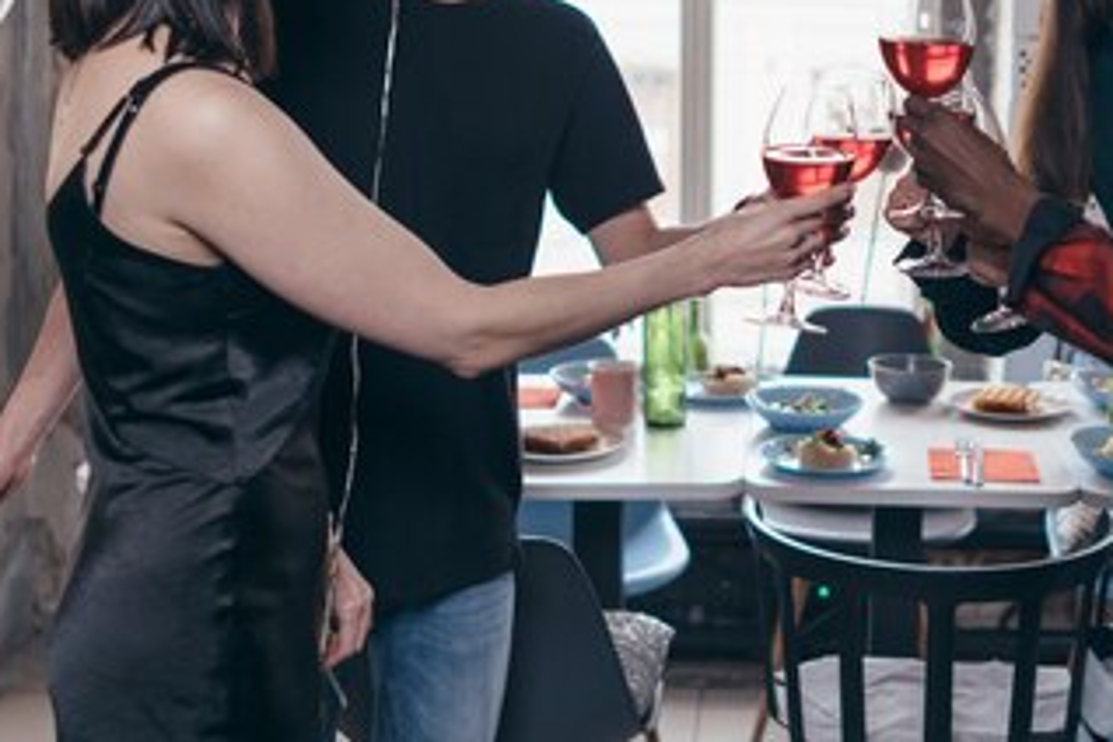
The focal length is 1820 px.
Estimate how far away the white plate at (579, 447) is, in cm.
303.1
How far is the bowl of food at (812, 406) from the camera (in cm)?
332.2
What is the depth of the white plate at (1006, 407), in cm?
347.1
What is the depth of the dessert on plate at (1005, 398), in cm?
347.5
